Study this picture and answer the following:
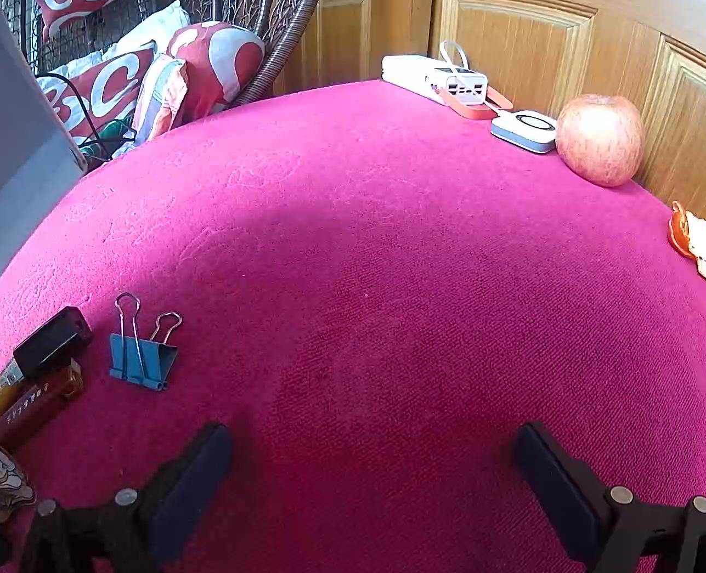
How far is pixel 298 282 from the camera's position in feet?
0.523

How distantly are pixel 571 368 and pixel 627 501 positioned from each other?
7.8cm

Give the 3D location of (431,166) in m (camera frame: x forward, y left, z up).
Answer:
(0.233, -0.056, 0.089)

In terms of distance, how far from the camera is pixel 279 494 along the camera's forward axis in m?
0.095

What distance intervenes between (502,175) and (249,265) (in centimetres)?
18.8

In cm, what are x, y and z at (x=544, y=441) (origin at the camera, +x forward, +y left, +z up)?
(8.2, -5.8, -4.6)

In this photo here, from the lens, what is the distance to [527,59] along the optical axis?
0.298 meters

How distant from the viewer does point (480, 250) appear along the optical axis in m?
0.169

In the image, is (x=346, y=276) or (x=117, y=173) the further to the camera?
(x=117, y=173)

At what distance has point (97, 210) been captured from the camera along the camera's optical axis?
23.7 cm

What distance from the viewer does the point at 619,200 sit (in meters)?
0.208

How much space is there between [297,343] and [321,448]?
45 millimetres

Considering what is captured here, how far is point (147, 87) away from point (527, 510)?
63.6 cm

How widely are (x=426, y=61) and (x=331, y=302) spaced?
39.9cm

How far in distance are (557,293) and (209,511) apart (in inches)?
7.06

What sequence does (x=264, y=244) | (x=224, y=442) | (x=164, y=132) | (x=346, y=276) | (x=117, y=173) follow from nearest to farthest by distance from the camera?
1. (x=224, y=442)
2. (x=346, y=276)
3. (x=264, y=244)
4. (x=117, y=173)
5. (x=164, y=132)

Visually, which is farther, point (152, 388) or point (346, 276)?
point (346, 276)

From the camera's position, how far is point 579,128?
202 millimetres

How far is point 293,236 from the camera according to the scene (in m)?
0.183

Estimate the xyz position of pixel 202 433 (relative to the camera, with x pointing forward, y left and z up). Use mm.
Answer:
(95, 50, -47)

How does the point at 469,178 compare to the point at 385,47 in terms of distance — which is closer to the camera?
the point at 469,178

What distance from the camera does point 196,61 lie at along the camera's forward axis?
0.310 meters

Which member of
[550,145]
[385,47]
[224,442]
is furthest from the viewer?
[385,47]
